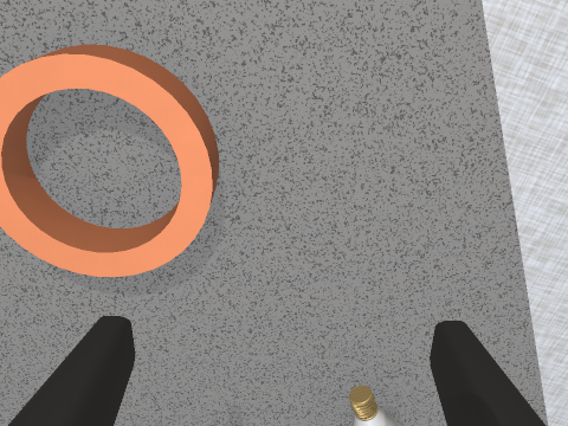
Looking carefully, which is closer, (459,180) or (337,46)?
(337,46)

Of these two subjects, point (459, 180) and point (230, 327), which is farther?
point (230, 327)

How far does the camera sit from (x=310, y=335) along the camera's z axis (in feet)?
0.982

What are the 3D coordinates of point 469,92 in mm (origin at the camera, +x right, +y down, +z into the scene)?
(84, -54, 238)

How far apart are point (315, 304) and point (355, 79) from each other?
12.3 centimetres

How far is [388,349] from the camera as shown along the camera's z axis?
0.303 m

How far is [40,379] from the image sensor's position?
12.41 inches

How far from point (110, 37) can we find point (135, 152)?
0.052 metres

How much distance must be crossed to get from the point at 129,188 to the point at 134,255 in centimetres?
3.4

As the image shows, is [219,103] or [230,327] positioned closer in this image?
[219,103]

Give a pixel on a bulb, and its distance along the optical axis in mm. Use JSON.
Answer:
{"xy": [368, 408], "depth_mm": 298}

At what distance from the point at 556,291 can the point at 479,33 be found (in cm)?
14.8

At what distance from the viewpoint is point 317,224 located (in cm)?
26.8

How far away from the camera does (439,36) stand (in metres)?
0.228

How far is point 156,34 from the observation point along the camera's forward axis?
0.229 metres

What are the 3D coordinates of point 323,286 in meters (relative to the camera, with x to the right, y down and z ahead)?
(0.021, 0.040, 0.285)

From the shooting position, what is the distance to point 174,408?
0.325 meters

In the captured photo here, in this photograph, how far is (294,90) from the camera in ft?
0.784
